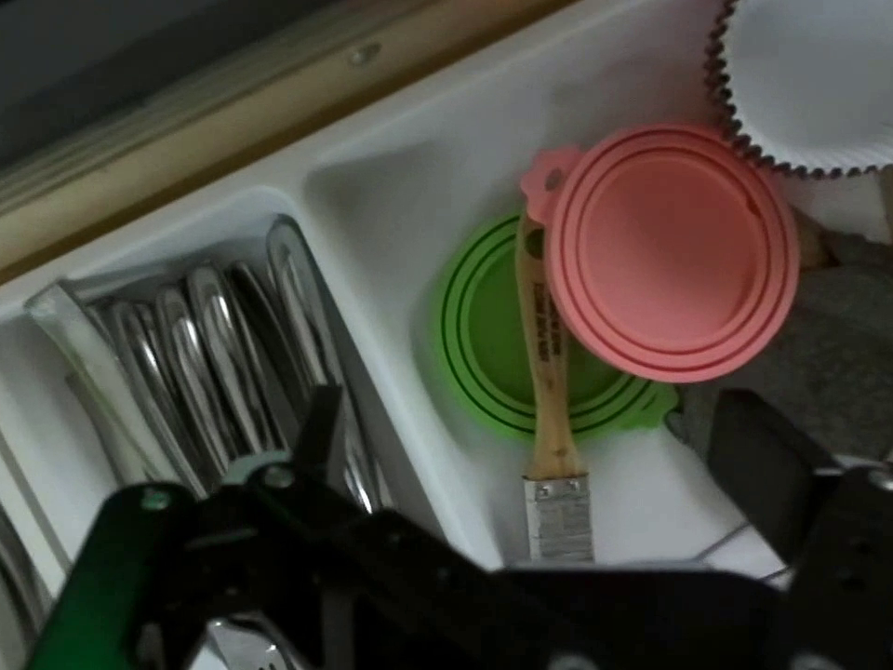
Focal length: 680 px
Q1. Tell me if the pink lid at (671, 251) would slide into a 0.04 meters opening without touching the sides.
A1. no

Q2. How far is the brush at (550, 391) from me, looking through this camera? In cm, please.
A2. Around 25.0 centimeters.

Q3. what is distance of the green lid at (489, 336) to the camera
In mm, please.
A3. About 256 millimeters from the camera.

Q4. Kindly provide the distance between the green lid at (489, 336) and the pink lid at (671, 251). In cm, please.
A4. roughly 6.9 centimeters

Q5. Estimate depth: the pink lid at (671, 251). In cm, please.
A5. Depth: 23.4 centimeters.

